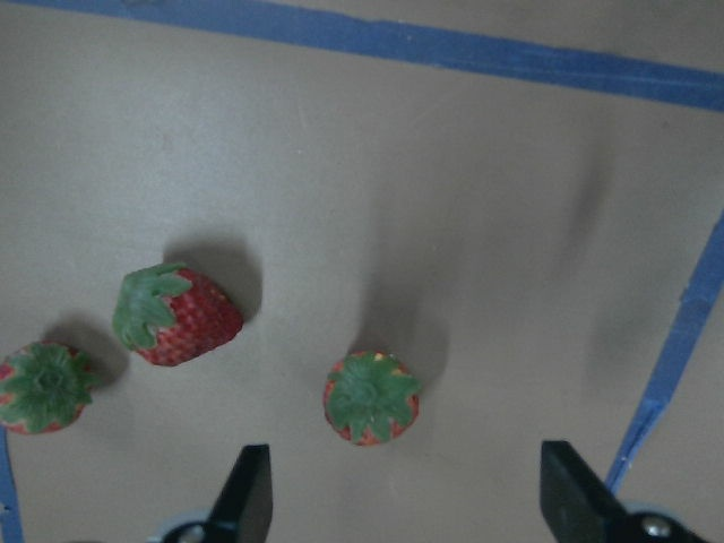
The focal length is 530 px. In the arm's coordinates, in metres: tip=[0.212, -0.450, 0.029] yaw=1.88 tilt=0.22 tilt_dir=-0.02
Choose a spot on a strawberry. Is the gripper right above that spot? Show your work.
Strawberry: at (172, 317)
Going straight down, the gripper lands at: (404, 405)
Gap right in the picture: about -0.067 m
Gap up in the picture: about 0.048 m
Picture right, in the arm's axes = (cos(yaw), sin(yaw)) = (cos(1.88), sin(1.88)) = (-0.304, 0.953)
Picture up, in the arm's axes = (-sin(yaw), cos(yaw)) = (-0.953, -0.304)
Move = gap right * picture right + gap up * picture up = -0.067 * (-0.304, 0.953) + 0.048 * (-0.953, -0.304) = (-0.025, -0.078) m
New position = tip + move = (0.212, -0.450) + (-0.025, -0.078) = (0.187, -0.528) m
Length of the move = sqrt((-0.025)^2 + (-0.078)^2) = 0.082 m
Lined up (within 0.02 m)? 0.082 >= 0.02, so no
